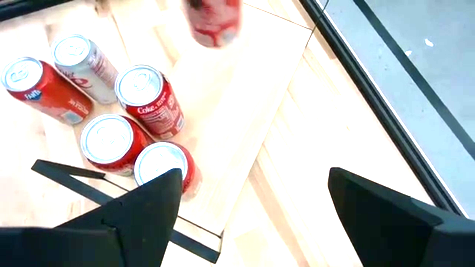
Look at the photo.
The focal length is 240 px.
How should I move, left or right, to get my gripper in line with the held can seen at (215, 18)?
In this image, the held can seen at (215, 18) sits on the gripper's left.
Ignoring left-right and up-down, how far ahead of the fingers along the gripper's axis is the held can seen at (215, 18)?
Along where the gripper points, the separation between its tips and the held can seen at (215, 18) is 171 millimetres.
